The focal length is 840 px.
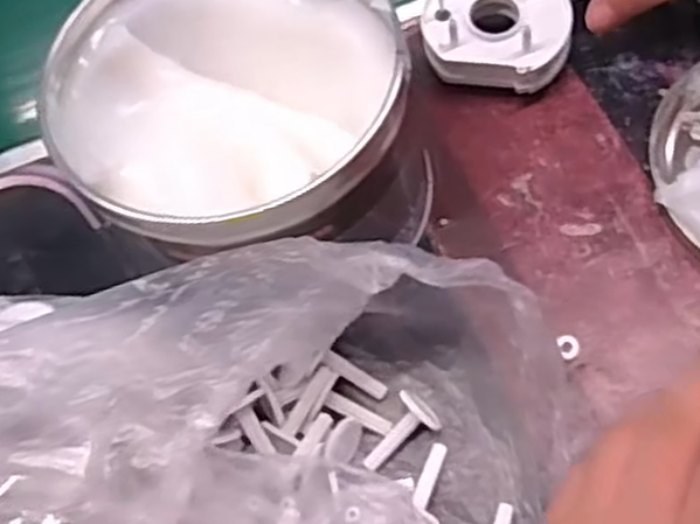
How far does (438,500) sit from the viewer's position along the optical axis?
33.1cm

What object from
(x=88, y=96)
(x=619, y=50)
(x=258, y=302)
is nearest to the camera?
(x=258, y=302)

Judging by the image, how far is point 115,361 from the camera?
0.904ft

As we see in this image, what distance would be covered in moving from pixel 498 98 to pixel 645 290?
4.74 inches

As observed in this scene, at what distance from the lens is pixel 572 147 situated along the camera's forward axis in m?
0.380

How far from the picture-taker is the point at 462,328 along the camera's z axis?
341 millimetres

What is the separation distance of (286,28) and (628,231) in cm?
17.1

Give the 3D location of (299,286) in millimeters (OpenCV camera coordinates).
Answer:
(-15, 7, 277)

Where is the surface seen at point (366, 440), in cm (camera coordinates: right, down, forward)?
(0.8, 7.0, 34.3)

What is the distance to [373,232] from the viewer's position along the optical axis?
0.348m

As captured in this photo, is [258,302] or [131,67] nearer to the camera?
[258,302]

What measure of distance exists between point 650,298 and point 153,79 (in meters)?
0.223

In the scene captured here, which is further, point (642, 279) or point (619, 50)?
point (619, 50)

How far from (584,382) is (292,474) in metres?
0.120

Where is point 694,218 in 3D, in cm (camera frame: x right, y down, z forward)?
(14.7, -1.8, 33.8)

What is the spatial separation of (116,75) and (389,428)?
17.4cm

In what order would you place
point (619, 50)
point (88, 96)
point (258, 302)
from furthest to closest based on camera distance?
1. point (619, 50)
2. point (88, 96)
3. point (258, 302)

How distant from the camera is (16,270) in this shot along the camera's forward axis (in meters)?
0.397

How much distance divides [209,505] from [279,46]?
17.7 centimetres

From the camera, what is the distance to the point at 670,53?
39.3 centimetres

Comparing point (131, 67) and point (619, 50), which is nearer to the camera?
point (131, 67)

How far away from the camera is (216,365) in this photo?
0.265 meters

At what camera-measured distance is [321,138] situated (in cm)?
34.4
